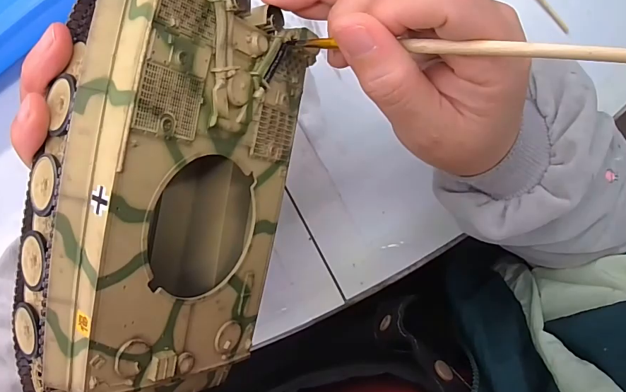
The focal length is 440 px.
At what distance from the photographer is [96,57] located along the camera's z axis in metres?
0.119

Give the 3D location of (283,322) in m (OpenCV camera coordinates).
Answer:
(-0.018, 0.088, 0.293)

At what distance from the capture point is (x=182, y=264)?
0.199 metres

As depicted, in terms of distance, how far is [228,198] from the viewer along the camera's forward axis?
188 millimetres

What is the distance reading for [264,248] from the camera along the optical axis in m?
0.190

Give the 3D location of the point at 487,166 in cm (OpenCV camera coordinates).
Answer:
(7.8, -1.0, 18.4)

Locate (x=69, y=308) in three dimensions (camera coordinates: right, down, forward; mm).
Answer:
(-76, 40, 123)

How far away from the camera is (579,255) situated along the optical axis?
245 mm

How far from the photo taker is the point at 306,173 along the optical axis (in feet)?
0.927

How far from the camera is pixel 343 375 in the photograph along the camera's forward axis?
0.208 metres

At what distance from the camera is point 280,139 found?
183 millimetres

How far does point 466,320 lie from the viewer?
0.257 m
